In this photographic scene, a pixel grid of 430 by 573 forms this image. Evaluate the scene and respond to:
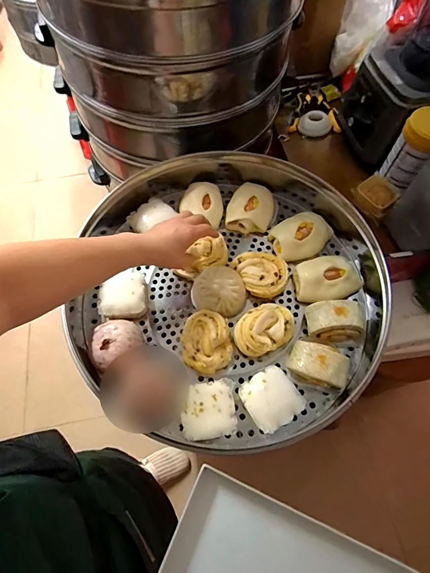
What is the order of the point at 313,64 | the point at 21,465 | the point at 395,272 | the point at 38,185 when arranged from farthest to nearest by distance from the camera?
the point at 38,185, the point at 313,64, the point at 395,272, the point at 21,465

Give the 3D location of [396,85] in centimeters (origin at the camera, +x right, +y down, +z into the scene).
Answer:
(41.6, -46.2, 77.4)

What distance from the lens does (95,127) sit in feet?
2.52

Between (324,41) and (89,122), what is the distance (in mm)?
713

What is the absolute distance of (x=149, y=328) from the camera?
0.59 m

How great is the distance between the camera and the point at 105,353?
1.875 ft

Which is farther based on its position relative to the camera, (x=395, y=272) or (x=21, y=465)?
(x=395, y=272)

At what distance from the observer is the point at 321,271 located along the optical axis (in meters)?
0.60

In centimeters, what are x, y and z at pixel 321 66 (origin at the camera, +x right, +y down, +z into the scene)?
(32.0, -66.3, 101.6)

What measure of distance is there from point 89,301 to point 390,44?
0.94 metres

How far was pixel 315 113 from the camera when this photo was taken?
3.167 ft

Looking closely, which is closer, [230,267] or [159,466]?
[230,267]

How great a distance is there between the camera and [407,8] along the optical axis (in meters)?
0.79

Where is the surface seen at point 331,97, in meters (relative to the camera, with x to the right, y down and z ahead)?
(0.351, -0.572, 1.021)

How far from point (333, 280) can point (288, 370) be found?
180 millimetres

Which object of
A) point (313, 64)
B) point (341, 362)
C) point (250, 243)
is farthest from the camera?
point (313, 64)

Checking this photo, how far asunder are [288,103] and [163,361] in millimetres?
865

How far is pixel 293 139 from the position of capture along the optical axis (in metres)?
0.97

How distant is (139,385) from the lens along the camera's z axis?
560mm

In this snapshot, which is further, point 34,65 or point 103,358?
point 34,65

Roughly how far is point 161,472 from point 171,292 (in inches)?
32.11

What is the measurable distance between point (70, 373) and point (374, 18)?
152.1 cm

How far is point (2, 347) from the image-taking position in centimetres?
134.8
